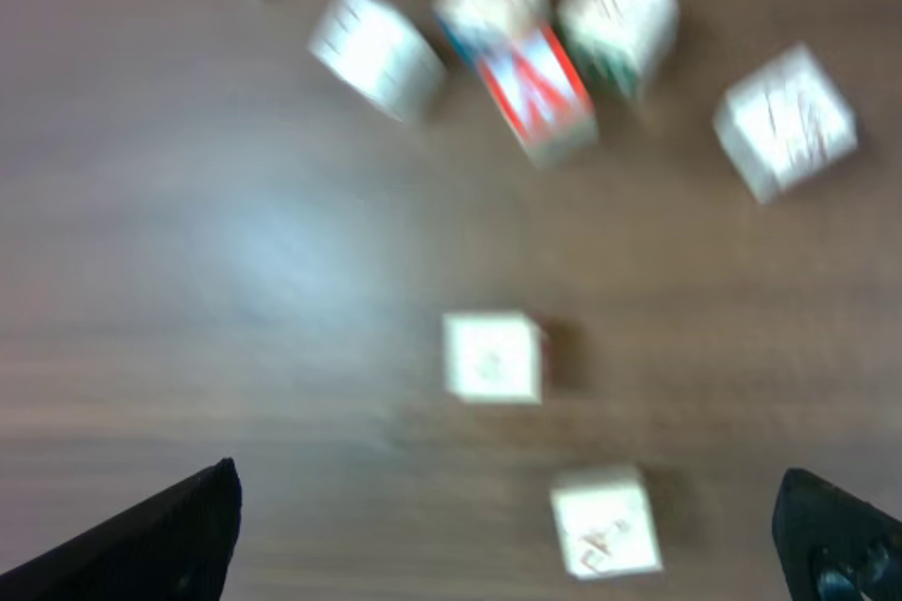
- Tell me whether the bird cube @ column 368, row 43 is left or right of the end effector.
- Left.
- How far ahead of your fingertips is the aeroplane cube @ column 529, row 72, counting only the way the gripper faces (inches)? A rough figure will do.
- Something like 6 in.
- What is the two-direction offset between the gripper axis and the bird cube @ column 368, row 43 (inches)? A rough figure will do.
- It's 2 in to the left and 3 in up.
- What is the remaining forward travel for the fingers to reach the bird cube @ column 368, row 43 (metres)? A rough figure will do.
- Around 0.16 m to go.
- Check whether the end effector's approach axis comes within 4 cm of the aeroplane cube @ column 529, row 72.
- No
